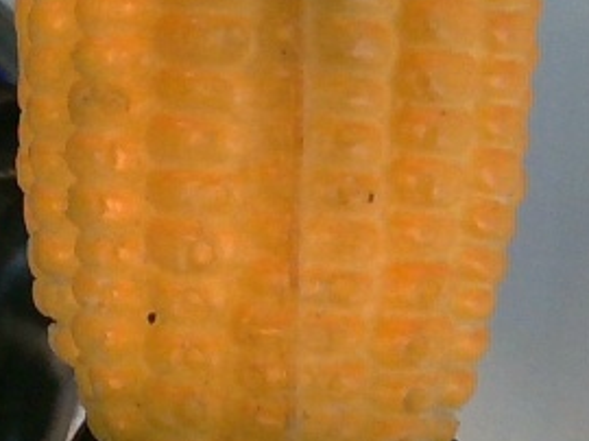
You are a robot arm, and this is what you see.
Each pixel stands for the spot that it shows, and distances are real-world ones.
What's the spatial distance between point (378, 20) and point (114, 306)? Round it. About 0.03 metres.
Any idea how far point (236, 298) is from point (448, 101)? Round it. 0.02 metres or so.
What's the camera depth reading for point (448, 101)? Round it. Its depth is about 0.07 metres.
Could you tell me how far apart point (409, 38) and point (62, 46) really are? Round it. Somewhere around 0.03 metres.
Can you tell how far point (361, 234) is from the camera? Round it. About 0.07 metres from the camera.
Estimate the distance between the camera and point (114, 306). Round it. Point (114, 306) sits about 0.07 metres away.
